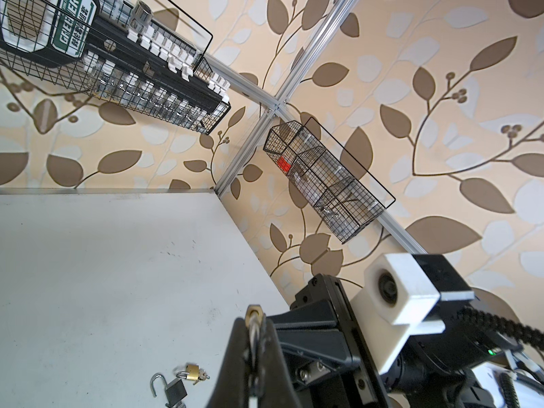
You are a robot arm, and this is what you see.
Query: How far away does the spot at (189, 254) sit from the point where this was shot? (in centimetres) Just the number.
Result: 65.0
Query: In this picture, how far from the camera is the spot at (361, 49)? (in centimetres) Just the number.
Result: 70.6
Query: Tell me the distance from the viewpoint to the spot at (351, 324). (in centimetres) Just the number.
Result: 18.5
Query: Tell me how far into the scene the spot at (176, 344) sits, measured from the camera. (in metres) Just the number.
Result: 0.469
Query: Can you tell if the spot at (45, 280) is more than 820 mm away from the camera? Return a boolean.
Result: False
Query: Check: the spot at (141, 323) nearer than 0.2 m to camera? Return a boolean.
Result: False
